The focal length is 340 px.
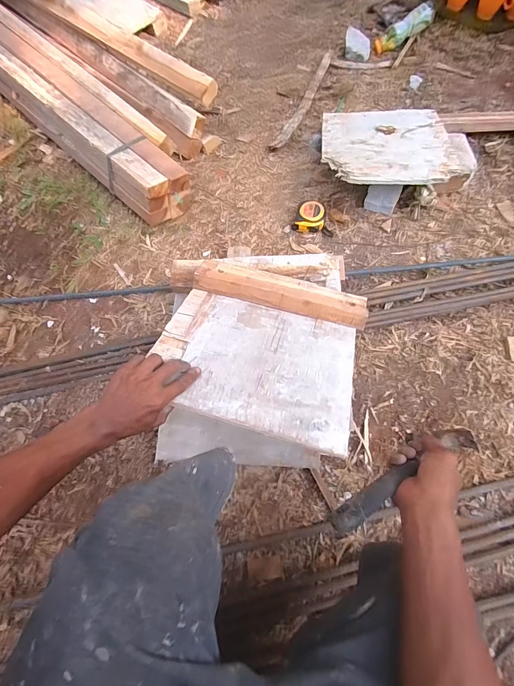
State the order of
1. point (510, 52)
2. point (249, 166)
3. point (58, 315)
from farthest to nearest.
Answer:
point (510, 52)
point (249, 166)
point (58, 315)

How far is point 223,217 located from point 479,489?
32.11 inches

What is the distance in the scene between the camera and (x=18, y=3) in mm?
1122

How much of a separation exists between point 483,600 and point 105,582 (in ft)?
2.092

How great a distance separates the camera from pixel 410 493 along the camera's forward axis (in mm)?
385

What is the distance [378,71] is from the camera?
1.068m

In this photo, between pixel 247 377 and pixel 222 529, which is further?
pixel 222 529

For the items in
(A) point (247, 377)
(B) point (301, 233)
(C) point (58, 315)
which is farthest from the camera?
(B) point (301, 233)

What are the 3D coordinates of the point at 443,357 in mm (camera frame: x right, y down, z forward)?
(394, 30, 712)

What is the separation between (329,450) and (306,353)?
16.4cm

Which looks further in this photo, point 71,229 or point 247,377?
point 71,229

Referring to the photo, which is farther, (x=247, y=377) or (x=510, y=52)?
(x=510, y=52)

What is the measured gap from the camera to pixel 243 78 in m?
1.091

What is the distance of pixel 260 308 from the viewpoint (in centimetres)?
60.0

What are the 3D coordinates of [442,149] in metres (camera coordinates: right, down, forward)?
(0.429, -0.448, 0.783)

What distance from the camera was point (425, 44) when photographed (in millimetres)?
1102

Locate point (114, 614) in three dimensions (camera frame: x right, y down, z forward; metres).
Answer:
(-0.095, 0.180, 0.224)

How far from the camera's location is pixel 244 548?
58.8 cm

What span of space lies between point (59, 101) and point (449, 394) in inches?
46.70

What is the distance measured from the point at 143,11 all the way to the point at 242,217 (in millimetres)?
933

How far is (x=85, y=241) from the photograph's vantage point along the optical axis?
2.799ft

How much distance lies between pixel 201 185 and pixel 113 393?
2.367ft

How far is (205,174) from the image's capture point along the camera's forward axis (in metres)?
0.944
